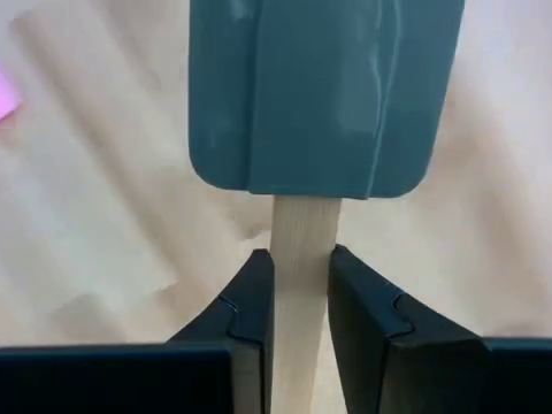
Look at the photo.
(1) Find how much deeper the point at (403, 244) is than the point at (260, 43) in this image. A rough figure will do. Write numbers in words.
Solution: Thirteen centimetres
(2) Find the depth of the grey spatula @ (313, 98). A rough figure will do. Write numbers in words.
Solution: Nine centimetres
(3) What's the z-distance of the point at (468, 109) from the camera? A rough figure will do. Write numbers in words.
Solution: Twenty centimetres
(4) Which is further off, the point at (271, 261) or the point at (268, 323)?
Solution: The point at (271, 261)
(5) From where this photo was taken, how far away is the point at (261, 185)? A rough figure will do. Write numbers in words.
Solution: Nine centimetres
